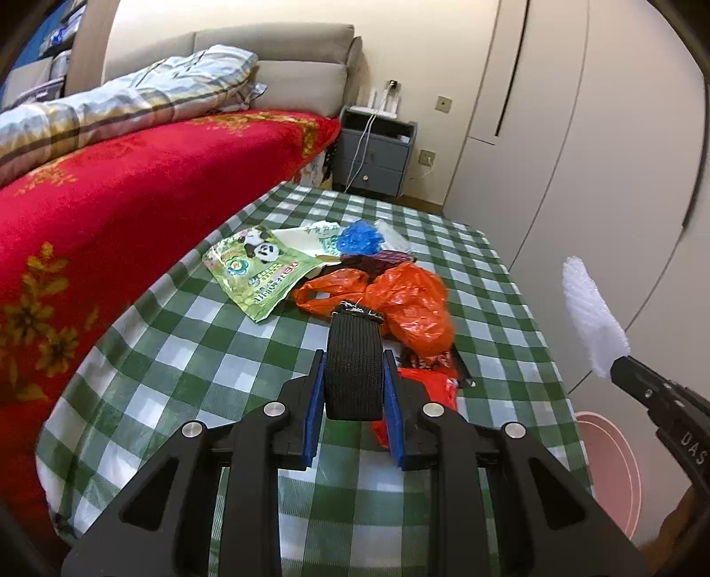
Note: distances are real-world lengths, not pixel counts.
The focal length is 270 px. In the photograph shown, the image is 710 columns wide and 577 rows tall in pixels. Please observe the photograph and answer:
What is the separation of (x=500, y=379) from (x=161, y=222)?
393 mm

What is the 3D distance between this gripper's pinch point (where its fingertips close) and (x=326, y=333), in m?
0.126

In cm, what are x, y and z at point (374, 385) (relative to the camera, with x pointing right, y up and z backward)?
(0.8, -3.8, -10.4)

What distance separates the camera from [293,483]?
14.1 cm

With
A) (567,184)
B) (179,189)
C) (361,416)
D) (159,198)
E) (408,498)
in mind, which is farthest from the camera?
(567,184)

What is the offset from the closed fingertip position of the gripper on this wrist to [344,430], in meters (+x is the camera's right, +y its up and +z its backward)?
(-0.008, -0.068, -0.050)

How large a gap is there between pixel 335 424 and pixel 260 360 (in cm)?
8.2

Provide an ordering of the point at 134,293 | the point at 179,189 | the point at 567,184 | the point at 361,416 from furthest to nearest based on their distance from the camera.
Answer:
the point at 567,184
the point at 179,189
the point at 134,293
the point at 361,416

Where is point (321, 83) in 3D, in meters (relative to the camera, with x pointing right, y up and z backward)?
(-0.149, 0.915, -0.951)

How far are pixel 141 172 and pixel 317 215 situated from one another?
306mm

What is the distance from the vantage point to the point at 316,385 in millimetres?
94

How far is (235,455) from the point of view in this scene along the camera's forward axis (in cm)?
5.6

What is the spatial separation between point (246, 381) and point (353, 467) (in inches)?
4.09

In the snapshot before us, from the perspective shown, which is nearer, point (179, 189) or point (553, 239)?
point (179, 189)

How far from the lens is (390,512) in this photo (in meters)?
0.134

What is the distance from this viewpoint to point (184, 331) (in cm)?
21.3

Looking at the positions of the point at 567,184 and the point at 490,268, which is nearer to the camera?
the point at 490,268

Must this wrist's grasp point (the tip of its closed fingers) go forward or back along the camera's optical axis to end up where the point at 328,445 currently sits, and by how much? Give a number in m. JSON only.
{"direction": "forward", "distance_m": 0.038}

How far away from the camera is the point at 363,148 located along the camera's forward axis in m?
1.079

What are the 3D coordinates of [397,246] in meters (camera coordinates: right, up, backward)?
(0.065, 0.066, -0.408)

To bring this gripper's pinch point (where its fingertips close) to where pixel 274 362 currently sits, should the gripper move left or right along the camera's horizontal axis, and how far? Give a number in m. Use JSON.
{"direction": "left", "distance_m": 0.067}

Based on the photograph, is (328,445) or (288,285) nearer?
(328,445)

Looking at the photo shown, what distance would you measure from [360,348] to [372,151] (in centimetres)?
116.3

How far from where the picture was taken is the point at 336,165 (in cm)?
112.2

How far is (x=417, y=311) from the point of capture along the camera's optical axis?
21.6cm

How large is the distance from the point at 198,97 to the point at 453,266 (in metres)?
0.846

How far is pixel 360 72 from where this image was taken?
1.122 metres
